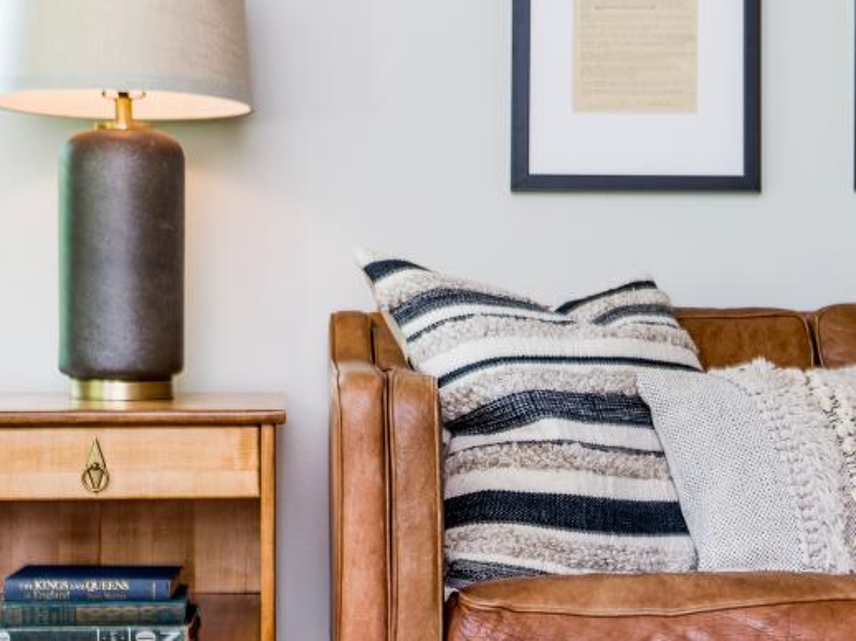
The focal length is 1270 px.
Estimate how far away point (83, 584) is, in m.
1.814
